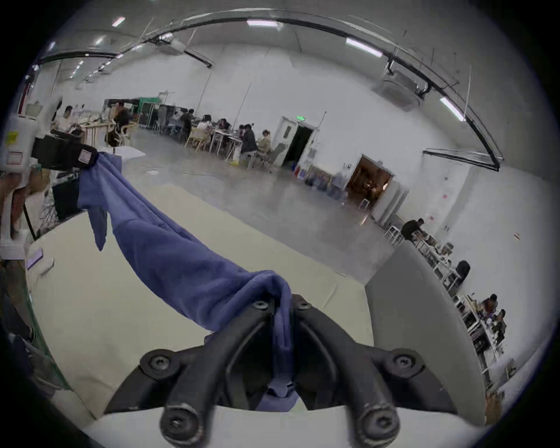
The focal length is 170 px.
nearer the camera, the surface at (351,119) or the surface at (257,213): The surface at (257,213)
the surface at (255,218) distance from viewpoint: 2.51 m
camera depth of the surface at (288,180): 5.50 m
